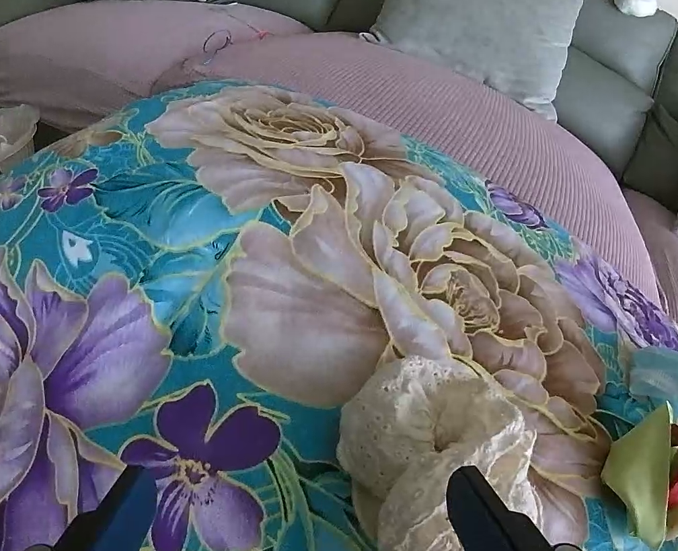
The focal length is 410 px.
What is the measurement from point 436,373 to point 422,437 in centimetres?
4.2

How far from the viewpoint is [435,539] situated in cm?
12.2

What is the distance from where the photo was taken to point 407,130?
43.8cm

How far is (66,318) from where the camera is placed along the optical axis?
17.1cm

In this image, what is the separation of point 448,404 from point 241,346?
9.8cm

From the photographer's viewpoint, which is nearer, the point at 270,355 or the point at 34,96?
the point at 270,355

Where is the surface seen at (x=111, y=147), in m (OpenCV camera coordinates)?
(-0.167, -0.106, 0.271)

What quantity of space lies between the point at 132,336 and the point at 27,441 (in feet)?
0.233

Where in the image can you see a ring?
(435, 455)

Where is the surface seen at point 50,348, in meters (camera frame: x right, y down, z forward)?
(-0.134, 0.028, 0.157)

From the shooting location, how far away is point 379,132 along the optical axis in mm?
397

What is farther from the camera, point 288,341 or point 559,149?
point 559,149

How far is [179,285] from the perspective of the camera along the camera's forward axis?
7.96 inches

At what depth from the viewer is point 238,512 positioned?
5.31 inches

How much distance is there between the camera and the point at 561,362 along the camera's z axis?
243 millimetres

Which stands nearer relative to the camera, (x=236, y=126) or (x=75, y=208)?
(x=75, y=208)

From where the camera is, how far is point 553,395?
22.0 cm

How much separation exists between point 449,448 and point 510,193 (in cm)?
33.3
